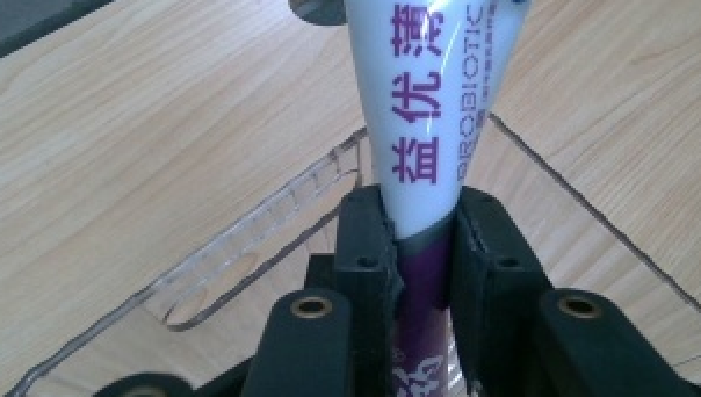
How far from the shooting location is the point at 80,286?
8.44 inches

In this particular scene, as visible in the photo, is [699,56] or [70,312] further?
[699,56]

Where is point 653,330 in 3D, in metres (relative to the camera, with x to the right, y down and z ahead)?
(0.123, 0.054, 0.200)

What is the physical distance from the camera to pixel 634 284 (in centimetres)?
20.9

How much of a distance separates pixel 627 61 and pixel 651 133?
0.049m

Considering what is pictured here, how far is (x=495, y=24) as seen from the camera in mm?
76

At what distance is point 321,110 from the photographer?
25.9 centimetres

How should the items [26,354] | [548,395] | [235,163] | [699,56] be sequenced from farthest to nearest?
[699,56] → [235,163] → [26,354] → [548,395]

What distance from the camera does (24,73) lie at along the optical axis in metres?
0.274

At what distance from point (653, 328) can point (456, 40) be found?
7.15 inches

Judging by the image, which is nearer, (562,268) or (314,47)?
(562,268)

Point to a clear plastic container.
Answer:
(221,258)

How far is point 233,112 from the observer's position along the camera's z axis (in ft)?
0.850

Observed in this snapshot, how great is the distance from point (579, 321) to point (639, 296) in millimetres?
169

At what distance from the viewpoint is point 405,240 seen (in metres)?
0.090

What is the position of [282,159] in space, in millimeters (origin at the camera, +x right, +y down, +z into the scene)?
(-33, -19, 246)

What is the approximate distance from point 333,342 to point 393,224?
0.032 meters

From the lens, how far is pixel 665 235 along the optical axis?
0.221 meters
